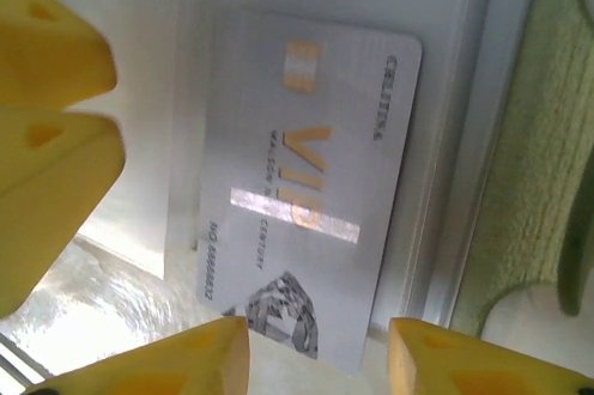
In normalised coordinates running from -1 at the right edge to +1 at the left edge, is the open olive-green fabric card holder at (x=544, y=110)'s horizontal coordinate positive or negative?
negative
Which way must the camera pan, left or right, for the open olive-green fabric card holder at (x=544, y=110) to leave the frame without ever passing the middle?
left
